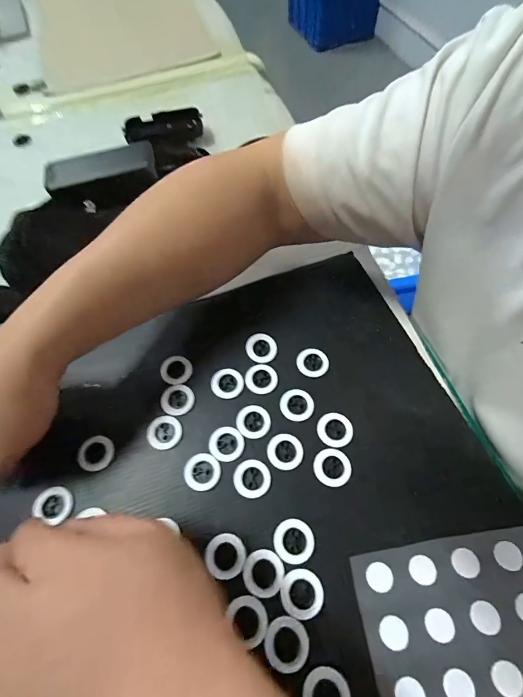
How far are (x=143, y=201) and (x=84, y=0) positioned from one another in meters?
1.015

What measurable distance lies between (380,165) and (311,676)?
0.335m

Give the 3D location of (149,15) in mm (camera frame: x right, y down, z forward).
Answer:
(-309, -915, 886)

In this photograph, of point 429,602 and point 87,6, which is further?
point 87,6

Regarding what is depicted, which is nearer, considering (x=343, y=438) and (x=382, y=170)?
(x=382, y=170)

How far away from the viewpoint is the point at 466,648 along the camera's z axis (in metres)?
0.207

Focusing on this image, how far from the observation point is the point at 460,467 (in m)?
0.267

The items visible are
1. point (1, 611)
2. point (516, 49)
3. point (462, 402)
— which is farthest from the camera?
point (462, 402)

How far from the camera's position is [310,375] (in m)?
0.298

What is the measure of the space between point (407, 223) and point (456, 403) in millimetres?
166

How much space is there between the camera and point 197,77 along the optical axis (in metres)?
0.551

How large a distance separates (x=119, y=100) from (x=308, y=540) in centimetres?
69.5

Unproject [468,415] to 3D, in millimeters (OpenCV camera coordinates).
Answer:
(184, 60, 287)

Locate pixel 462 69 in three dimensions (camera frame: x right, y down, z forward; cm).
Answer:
(11.6, -16.0, 18.5)

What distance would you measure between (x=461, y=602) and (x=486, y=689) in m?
0.043

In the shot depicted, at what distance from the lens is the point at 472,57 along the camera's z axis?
0.594 feet

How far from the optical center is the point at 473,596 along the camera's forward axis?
22.0 centimetres

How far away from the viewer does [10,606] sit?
0.471ft

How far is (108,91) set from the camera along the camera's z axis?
0.553m

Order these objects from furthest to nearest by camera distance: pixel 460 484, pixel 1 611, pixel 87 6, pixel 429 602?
pixel 87 6, pixel 460 484, pixel 429 602, pixel 1 611

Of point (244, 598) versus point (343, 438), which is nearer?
point (244, 598)

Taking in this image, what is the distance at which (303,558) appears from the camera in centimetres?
23.3

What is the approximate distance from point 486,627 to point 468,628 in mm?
12
